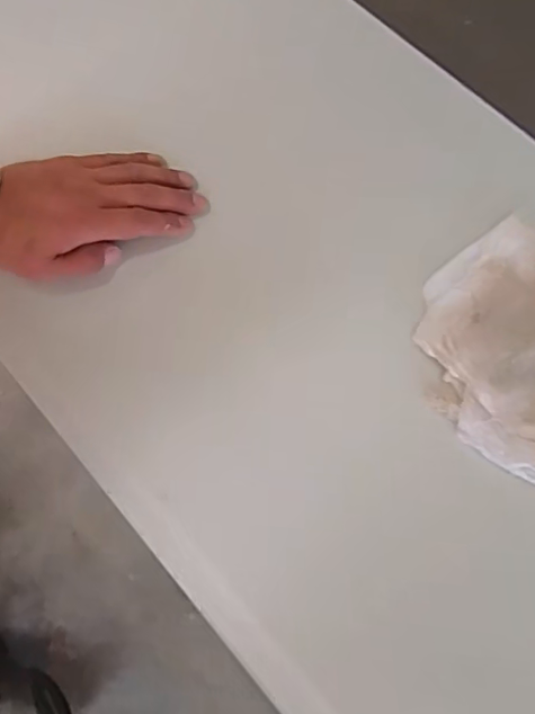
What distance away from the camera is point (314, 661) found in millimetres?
439

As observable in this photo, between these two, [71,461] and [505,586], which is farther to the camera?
[71,461]

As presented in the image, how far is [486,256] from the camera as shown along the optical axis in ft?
1.616

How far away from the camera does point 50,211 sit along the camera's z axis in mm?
416

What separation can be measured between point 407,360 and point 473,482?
0.086 metres

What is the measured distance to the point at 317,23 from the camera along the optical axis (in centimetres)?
58.5

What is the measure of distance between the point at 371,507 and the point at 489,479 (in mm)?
81

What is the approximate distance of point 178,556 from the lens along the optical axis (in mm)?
437

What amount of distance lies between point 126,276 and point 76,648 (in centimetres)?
76.6

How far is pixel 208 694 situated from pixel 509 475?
0.746 meters

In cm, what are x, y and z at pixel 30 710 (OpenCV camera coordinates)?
(-31.3, 43.8, 88.3)

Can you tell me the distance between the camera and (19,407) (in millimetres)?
1077

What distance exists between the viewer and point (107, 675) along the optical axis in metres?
1.026

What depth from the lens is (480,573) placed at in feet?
1.453

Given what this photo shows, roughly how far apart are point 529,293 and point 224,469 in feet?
0.828

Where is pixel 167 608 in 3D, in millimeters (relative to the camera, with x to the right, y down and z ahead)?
(-163, 366, 1043)

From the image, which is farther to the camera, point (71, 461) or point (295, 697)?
point (71, 461)

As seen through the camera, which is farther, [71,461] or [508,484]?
[71,461]

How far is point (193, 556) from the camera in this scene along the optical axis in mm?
437

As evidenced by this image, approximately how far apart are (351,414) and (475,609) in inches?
5.10

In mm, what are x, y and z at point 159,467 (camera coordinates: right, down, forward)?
(-76, 69, 441)
